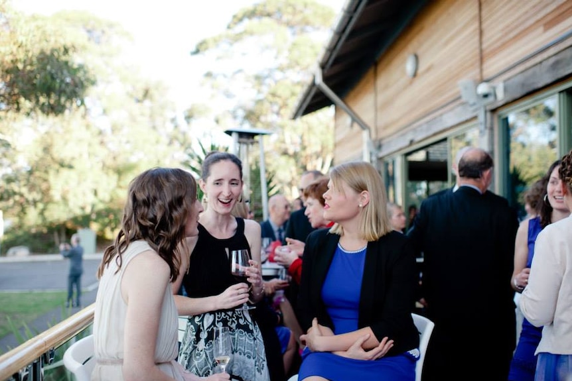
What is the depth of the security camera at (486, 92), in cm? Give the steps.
Edge pixels: (476, 90), (494, 90)
Actual size ~ 18.4 cm
Apparent size = 494 - 476 = 18 px
Focal length ~ 480 px
Distance from the camera = focal length * actual size / apparent size = 480 * 18.4 / 18 = 490.7 cm
